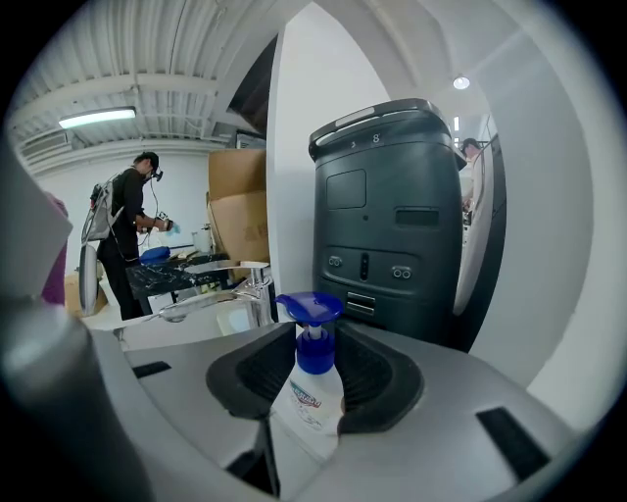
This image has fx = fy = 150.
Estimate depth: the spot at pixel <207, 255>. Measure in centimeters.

65.9

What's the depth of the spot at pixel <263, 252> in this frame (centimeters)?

87.3

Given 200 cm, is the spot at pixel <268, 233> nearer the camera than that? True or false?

True.

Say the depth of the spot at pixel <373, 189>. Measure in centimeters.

40.8

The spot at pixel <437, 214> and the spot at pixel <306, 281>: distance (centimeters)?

69.8

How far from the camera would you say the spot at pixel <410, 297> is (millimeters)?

378

